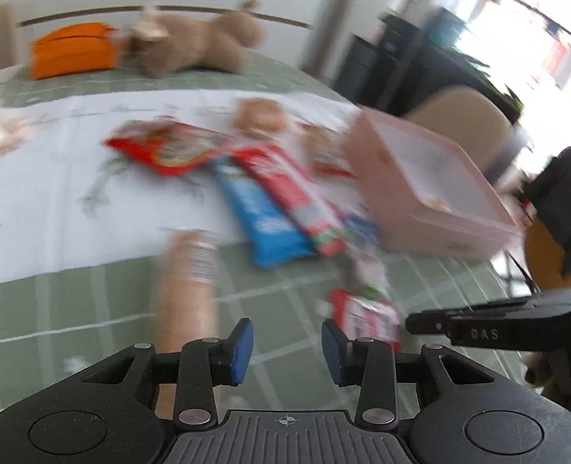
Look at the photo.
<question>Which sits in front relative to the camera, the plush bear at <201, 39> or the white runner at <36, 193>? Format: JSON</question>
<answer>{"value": "white runner"}</answer>
<question>Between the orange pouch at <73, 49> and pixel <242, 37>, which is at greater depth? Format: JSON</question>
<answer>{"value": "pixel <242, 37>"}</answer>
<question>Find the depth of pixel <365, 326>. In meters, please. Format: JSON</question>
<answer>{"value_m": 0.234}</answer>
